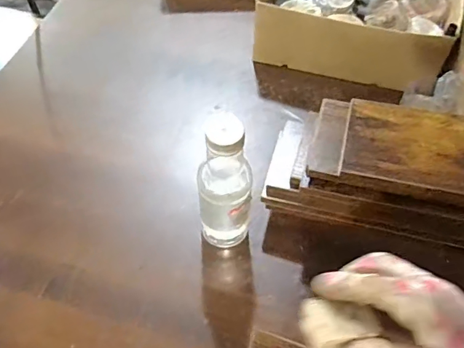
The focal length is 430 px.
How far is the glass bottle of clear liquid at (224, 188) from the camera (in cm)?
50.7
